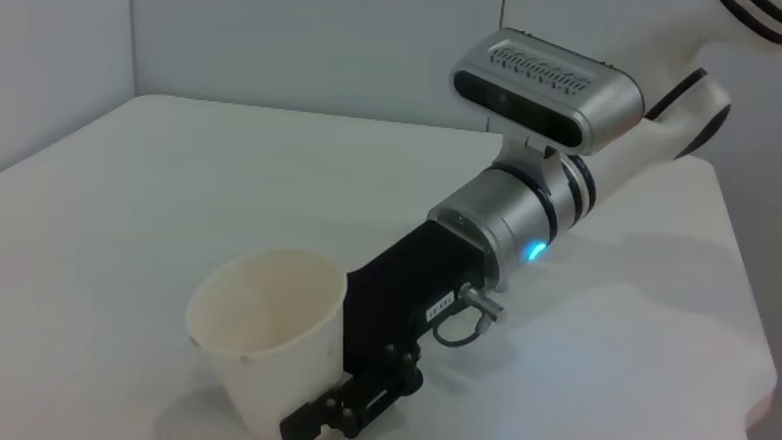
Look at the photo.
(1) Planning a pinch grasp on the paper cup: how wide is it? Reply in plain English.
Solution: Roughly 0.069 m.
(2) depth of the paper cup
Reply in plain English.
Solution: Estimated at 0.446 m.
